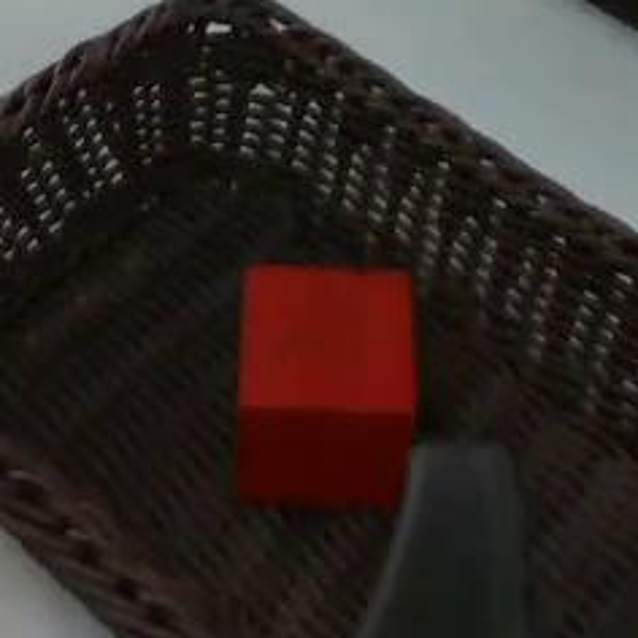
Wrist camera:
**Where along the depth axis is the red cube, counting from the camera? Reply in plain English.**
About 46.9 centimetres.

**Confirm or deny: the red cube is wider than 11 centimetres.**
No

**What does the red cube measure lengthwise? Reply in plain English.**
Somewhere around 6.9 centimetres.

